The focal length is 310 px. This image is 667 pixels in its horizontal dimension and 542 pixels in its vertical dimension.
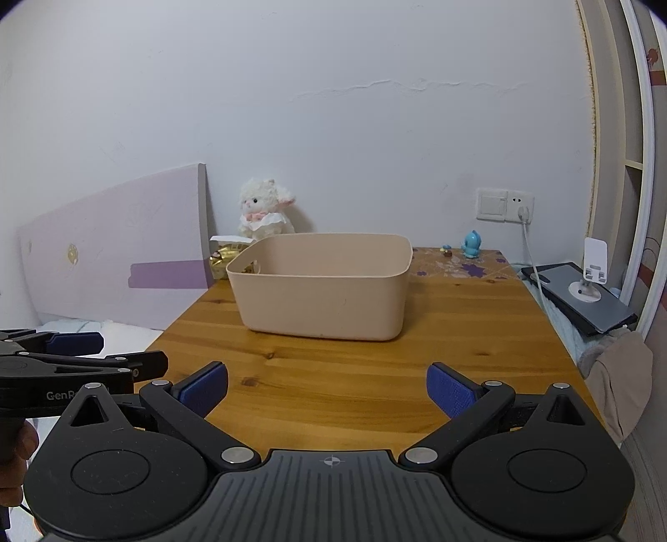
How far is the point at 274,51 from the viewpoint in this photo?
653 millimetres

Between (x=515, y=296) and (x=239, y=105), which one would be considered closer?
(x=515, y=296)

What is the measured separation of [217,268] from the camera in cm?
73.8

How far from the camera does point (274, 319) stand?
48.6cm

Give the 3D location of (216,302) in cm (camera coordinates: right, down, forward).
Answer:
(-25.1, 2.0, 64.3)

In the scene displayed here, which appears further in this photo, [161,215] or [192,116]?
[161,215]

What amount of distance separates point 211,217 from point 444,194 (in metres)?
0.705

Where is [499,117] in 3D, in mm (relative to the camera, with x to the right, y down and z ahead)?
(437, -462, 638)

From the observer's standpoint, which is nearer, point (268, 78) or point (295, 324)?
point (295, 324)

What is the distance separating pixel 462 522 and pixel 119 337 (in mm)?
1270

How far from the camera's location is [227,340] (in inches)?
20.33

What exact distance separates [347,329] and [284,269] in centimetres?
25.0

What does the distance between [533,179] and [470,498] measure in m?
0.909

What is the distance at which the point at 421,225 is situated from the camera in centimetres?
82.4

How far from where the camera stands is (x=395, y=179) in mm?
779

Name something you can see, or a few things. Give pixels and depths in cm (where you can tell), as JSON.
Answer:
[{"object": "wooden table", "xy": [375, 375], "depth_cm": 41.5}, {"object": "small blue figurine", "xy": [472, 244], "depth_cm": 73.8}, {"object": "white plush lamb", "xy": [264, 208], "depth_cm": 76.9}, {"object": "gold packet", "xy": [222, 259]}, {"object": "beige plastic bin", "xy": [321, 287], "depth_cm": 43.3}, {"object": "charger cable", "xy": [532, 254]}]

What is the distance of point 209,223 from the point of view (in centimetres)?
93.6

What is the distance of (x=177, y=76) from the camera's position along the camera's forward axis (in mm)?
710
